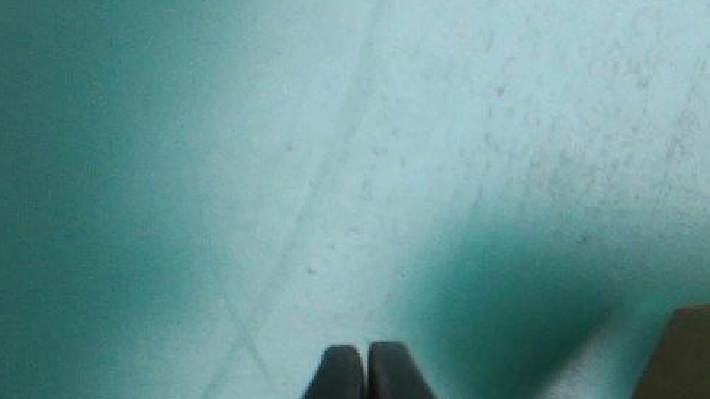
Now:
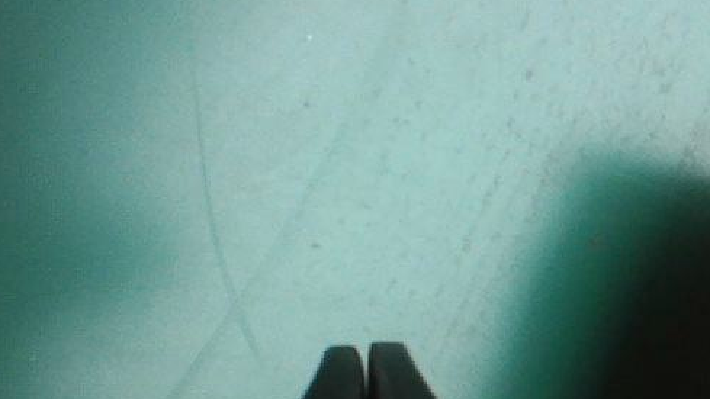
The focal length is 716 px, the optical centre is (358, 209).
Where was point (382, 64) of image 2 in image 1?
[355, 101]
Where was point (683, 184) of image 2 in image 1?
[674, 173]
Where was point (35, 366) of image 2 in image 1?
out of view
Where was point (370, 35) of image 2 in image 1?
[341, 77]
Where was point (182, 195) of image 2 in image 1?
[185, 239]
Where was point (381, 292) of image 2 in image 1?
[378, 307]
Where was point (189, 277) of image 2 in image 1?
[200, 311]
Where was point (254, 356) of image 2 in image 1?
[266, 375]
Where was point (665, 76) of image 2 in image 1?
[641, 72]
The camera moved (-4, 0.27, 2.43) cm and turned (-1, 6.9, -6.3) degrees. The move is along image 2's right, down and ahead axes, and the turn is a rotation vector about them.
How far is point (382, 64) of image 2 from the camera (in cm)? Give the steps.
Same point in image 1: (355, 101)
Lens distortion: small
With the camera's turn undone = (355, 101) rotated by (1, -6.9, 6.3) degrees = (281, 83)
Disparity in x = 281 − 382 = -101 px
Pixels from centre = 281 − 358 = -77 px
Depth = (focal length × move right − pixels from centre × move ahead) / disparity = (716 × (-4) − (-77) × 2.43) / (-101) = (-2864 − (-187.11)) / (-101) = -2676.89 / (-101) = 26.5 cm
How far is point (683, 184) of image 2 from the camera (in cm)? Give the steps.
Same point in image 1: (674, 173)
Lens distortion: small
With the camera's turn undone = (674, 173) rotated by (1, -6.9, 6.3) degrees = (579, 191)
Disparity in x = 579 − 683 = -104 px
Pixels from centre = 579 − 358 = 221 px
Depth = (focal length × move right − pixels from centre × move ahead) / disparity = (716 × (-4) − 221 × 2.43) / (-104) = (-2864 − 537.03) / (-104) = -3401.03 / (-104) = 32.7 cm
